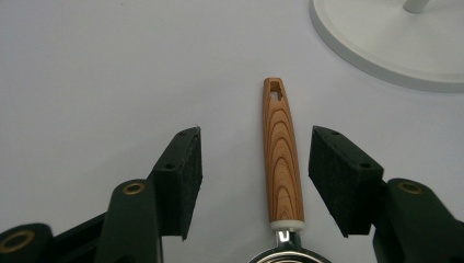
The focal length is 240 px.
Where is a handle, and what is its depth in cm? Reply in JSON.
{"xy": [280, 158], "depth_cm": 15.0}
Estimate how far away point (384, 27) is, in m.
0.237
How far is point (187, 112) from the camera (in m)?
0.188
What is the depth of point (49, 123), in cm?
18.4
